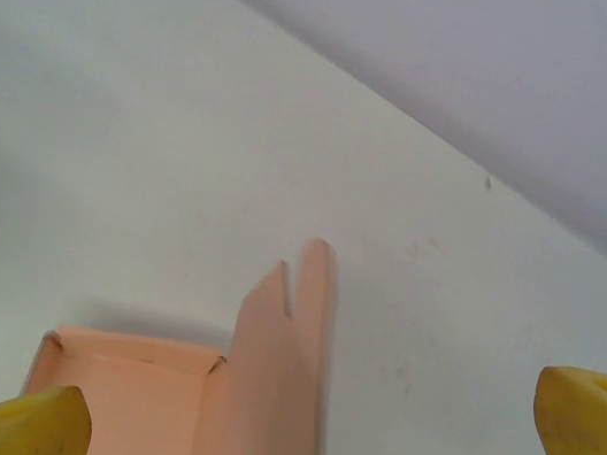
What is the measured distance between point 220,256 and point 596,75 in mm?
339

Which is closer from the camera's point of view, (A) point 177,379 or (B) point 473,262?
(A) point 177,379

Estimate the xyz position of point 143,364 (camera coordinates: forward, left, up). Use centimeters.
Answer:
(30.7, 11.0, -9.5)

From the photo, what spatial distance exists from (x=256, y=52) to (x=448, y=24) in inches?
7.81

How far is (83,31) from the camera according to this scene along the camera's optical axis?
422 millimetres

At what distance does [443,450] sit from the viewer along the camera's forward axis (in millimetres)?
343

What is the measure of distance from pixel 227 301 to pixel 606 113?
0.353 metres

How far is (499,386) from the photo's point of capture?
38.5 centimetres

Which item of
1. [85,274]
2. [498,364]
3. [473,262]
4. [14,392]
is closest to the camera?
[14,392]

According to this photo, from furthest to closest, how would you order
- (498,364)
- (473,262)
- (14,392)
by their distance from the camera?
(473,262) → (498,364) → (14,392)

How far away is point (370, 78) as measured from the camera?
0.483m

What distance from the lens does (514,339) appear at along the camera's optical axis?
41.2 centimetres

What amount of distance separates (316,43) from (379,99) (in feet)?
0.303

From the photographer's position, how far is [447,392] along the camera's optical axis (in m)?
0.368

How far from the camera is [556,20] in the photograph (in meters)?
0.352

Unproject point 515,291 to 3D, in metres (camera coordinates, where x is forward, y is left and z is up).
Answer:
(0.440, -0.207, -0.062)

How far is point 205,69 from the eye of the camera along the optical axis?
1.475 ft

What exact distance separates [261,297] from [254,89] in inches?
8.72

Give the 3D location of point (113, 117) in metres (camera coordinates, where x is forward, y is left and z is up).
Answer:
(0.393, 0.168, 0.097)

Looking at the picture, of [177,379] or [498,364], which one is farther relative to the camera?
[498,364]

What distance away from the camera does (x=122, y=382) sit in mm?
298

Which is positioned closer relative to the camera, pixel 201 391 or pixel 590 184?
pixel 201 391

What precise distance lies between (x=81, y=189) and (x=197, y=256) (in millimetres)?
107
